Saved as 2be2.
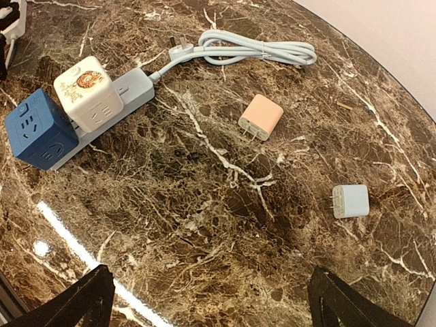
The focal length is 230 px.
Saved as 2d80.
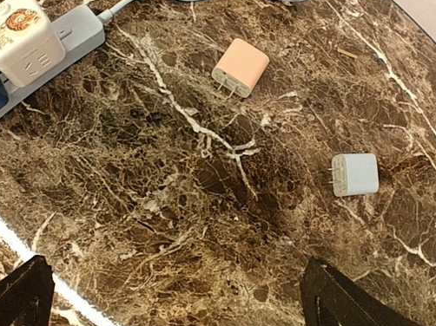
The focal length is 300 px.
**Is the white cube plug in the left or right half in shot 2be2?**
right

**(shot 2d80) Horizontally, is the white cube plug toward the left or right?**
right

